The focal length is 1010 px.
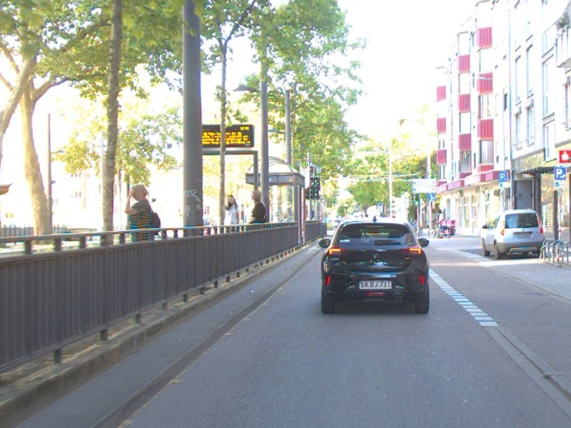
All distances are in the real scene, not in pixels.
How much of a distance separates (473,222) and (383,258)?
59.1 metres

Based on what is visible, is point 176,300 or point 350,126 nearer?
point 176,300

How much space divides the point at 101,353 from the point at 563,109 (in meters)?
36.7

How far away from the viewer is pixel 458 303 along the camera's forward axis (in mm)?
18259

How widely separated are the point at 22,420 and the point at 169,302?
5718 mm

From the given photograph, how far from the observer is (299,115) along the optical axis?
4298 centimetres

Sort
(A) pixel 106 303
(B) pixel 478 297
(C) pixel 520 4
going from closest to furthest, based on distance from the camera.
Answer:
(A) pixel 106 303
(B) pixel 478 297
(C) pixel 520 4

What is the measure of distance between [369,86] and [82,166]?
107 ft

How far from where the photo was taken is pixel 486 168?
62739 millimetres

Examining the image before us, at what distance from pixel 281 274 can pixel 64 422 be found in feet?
58.6

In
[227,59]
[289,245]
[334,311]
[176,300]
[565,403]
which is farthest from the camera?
[289,245]

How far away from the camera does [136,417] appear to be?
776 centimetres

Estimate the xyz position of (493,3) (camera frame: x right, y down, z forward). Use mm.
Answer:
(12845, -12462, 61690)

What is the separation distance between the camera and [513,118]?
5506cm

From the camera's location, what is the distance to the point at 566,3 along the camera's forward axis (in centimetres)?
3698

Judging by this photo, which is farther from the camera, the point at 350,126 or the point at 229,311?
the point at 350,126

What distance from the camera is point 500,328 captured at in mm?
14044

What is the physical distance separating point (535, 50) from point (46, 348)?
145ft

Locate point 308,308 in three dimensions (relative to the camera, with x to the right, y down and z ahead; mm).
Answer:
(406, 1564, 17651)

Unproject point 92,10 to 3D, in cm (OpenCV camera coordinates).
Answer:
(-805, -816, 4342)

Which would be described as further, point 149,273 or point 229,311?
point 229,311

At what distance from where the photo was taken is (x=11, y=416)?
21.4ft

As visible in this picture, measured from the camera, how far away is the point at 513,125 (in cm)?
5542
